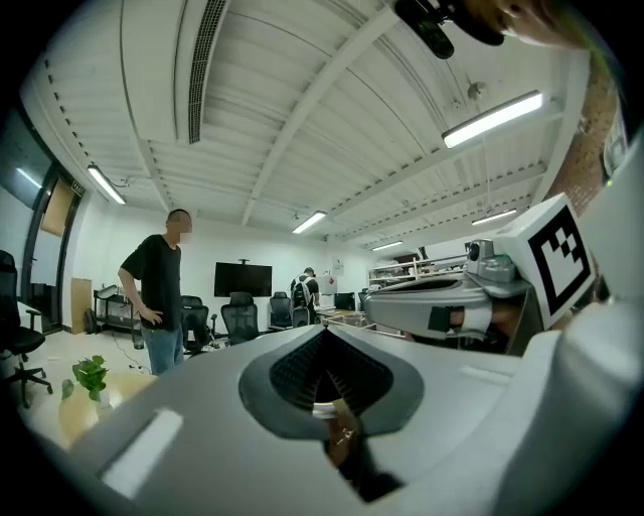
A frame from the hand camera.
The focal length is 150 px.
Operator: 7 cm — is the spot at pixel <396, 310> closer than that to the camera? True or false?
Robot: False
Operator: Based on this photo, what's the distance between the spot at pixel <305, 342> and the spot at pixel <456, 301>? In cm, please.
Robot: 11.0 cm
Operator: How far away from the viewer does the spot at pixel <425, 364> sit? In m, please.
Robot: 0.052 m
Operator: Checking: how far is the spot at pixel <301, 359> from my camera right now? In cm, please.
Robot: 7.5 cm
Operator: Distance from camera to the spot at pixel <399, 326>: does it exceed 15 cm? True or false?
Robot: False
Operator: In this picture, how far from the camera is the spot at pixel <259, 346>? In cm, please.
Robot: 6.9 cm
